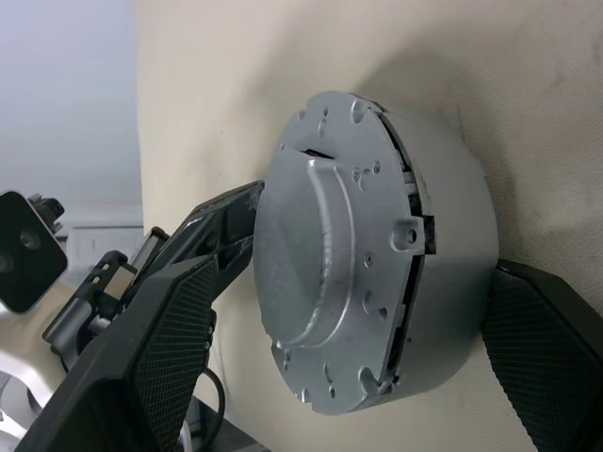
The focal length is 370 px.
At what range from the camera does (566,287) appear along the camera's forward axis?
7.2cm

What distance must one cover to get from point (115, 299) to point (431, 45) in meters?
0.14

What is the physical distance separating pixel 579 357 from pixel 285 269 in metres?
0.07

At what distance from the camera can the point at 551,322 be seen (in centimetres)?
6.7

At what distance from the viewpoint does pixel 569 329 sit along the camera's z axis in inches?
2.51

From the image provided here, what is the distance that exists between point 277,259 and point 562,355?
7.2 cm

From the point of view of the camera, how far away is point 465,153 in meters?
0.09

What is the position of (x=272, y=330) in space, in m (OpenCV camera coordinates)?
(-0.008, 0.032, 0.114)

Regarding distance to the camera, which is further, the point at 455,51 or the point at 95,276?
the point at 95,276

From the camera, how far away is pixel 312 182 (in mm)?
92

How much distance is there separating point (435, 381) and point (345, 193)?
0.165 ft

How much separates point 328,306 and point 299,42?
0.14 meters

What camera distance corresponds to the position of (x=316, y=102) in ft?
0.34

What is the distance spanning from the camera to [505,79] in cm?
9.2

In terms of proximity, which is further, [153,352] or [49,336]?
[49,336]

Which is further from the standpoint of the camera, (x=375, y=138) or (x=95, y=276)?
(x=95, y=276)

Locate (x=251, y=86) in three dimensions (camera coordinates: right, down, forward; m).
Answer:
(-0.030, -0.085, 0.226)

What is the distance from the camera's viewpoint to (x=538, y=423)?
70 mm

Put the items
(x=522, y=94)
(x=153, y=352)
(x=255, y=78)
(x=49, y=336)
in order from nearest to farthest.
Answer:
1. (x=153, y=352)
2. (x=522, y=94)
3. (x=49, y=336)
4. (x=255, y=78)

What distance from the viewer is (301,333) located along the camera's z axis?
0.10m

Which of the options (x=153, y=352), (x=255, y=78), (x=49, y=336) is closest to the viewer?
(x=153, y=352)

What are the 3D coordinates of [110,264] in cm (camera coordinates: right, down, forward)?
(-7.7, 1.6, 15.0)

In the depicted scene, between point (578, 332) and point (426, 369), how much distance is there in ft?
0.11
